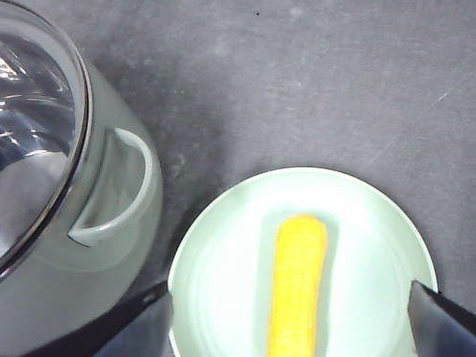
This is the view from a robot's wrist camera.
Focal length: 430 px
- the lid depth value: 333 mm
- left or right from the gripper to the lid: left
- the corn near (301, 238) left-right offset from the jaws: right 8 mm
- camera-to-corn distance: 320 mm
